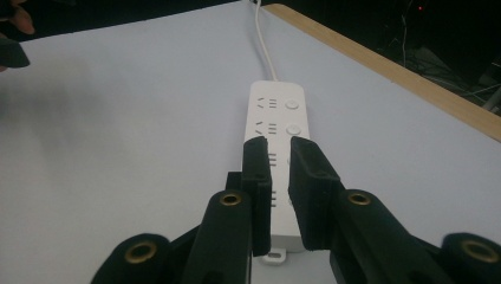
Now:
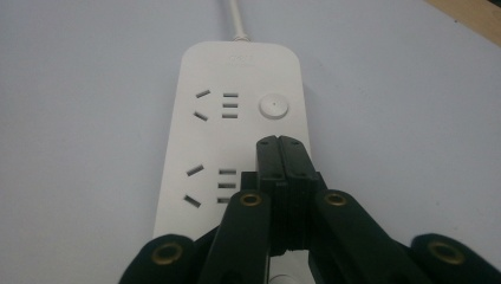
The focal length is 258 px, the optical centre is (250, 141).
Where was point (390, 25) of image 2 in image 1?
[355, 82]
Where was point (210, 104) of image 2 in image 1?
[264, 103]
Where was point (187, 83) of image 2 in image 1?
[254, 95]
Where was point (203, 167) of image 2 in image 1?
[263, 123]
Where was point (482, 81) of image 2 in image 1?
[404, 110]
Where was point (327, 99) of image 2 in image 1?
[319, 113]
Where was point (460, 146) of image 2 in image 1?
[388, 136]
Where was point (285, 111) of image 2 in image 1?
[297, 107]
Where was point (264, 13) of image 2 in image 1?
[286, 74]
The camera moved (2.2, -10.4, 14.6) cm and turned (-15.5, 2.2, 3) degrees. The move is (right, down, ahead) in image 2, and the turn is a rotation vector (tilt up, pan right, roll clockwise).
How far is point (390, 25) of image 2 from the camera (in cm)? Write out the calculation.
Same point in image 1: (355, 82)
Lens distortion: small
Corrected for the turn = (355, 82) rotated by (15.5, -2.2, -3) degrees = (349, -3)
Disparity in x = 349 - 390 = -41 px
Pixels from centre = 349 - 250 = 99 px
Depth = (focal length * move right - pixels from centre * move ahead) / disparity = (258 * 2.2 - 99 * 14.6) / (-41) = (567.6 - 1445.4) / (-41) = -877.8 / (-41) = 21.4 cm
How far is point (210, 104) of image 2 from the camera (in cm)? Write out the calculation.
Same point in image 1: (264, 103)
Lens distortion: small
Corrected for the turn = (264, 103) rotated by (15.5, -2.2, -3) degrees = (251, 26)
Disparity in y = 26 - 104 = -78 px
Pixels from centre = 26 - 141 = -115 px
Depth = (focal length * move down - pixels from centre * move ahead) / disparity = (258 * (-10.4) - (-115) * 14.6) / (-78) = (-2683.2 - (-1679)) / (-78) = -1004.2 / (-78) = 12.9 cm
